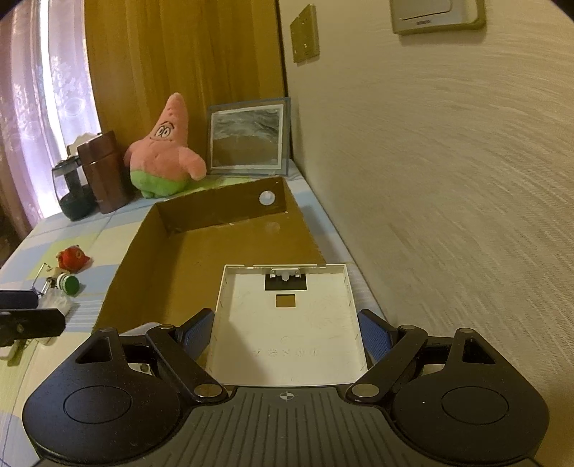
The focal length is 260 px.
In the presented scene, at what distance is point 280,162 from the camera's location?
0.55 meters

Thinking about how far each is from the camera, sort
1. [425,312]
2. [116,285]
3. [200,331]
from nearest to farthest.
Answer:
[200,331] → [425,312] → [116,285]

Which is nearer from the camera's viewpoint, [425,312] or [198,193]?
[425,312]

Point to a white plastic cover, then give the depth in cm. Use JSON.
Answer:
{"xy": [287, 323], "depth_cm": 14.6}

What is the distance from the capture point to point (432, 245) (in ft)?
0.54

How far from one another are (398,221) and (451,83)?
12.4cm

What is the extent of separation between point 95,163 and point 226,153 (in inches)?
12.98

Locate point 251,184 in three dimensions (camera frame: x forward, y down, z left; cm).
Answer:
(41.1, -9.9, 5.3)

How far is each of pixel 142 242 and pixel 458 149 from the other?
0.35 m

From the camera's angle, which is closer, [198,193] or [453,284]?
[453,284]

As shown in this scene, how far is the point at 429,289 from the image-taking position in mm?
174

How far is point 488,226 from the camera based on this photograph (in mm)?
108

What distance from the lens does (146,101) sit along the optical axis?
536 millimetres

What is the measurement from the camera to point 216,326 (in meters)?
0.14

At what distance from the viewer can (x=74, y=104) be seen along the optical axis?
1065 mm

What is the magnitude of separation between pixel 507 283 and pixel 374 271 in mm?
183

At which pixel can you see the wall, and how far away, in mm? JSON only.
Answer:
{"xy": [448, 179], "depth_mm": 134}

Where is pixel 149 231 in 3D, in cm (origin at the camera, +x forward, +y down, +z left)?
(35.2, -2.3, 19.5)

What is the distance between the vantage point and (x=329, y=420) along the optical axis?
4.7cm
